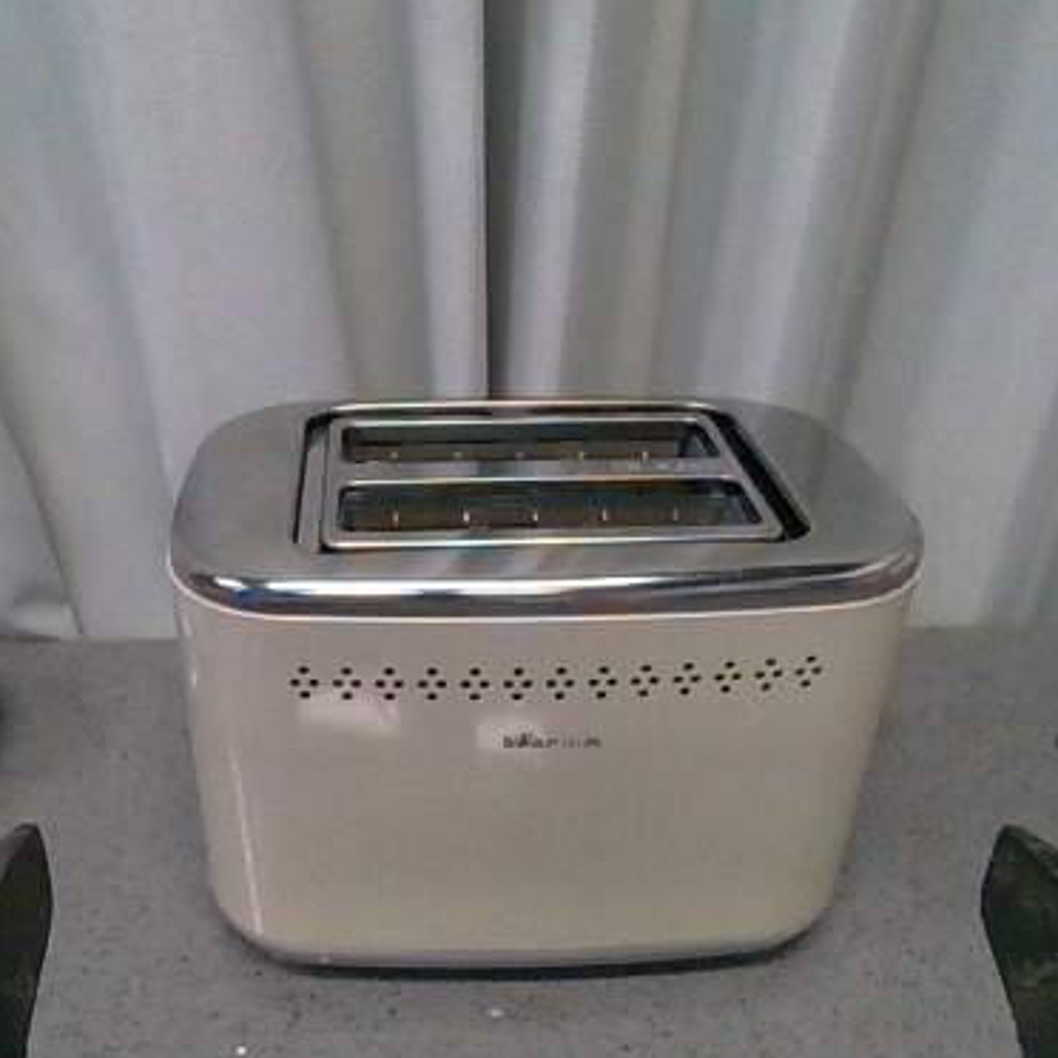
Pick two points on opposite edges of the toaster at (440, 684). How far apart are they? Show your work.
True size ≈ 23.1 cm
Edges: (186, 684), (885, 684)
Size in pixels = 885 − 186 = 699 px
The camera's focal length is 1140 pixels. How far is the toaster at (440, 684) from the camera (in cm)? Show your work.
Distance from the camera = focal length × true size / size in pixels = 1140 × 23.1 / 699 = 37.7 cm
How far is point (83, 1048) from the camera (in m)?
0.410
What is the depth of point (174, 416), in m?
0.565
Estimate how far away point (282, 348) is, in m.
0.552
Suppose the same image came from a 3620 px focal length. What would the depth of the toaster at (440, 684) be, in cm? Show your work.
Distance from the camera = focal length × true size / size in pixels = 3620 × 23.1 / 699 = 119.6 cm
